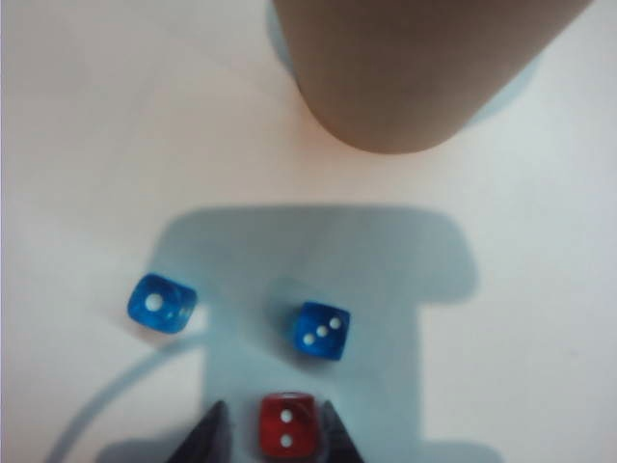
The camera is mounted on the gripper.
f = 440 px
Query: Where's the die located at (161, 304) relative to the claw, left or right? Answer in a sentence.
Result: The side of the gripper that the die located at (161, 304) is on is the left.
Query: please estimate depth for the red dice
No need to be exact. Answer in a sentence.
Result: Relative to the camera, the red dice sits at a depth of 10 centimetres.
